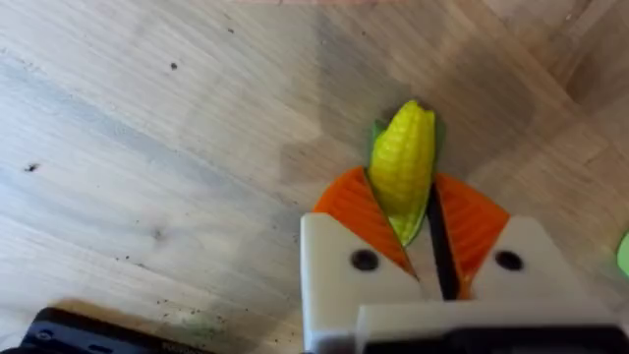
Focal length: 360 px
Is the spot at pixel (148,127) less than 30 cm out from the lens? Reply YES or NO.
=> YES
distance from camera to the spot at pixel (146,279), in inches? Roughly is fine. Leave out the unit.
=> 9
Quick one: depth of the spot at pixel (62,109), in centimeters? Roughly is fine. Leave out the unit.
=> 18
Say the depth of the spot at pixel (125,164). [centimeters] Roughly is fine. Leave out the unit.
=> 19
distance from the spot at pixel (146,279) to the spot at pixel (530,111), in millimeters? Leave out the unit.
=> 253
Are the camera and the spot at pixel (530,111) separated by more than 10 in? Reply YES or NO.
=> NO
